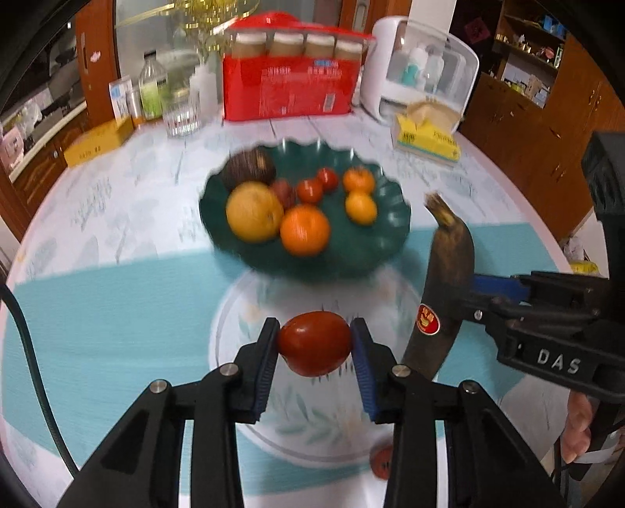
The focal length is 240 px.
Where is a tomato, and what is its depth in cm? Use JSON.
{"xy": [315, 341], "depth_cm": 10.3}
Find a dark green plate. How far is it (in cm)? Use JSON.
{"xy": [356, 249], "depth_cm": 24.0}
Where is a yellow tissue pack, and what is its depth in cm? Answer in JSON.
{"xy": [426, 140], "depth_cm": 37.1}
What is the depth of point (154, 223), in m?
0.24
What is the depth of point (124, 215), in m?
0.24
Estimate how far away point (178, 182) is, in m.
0.29
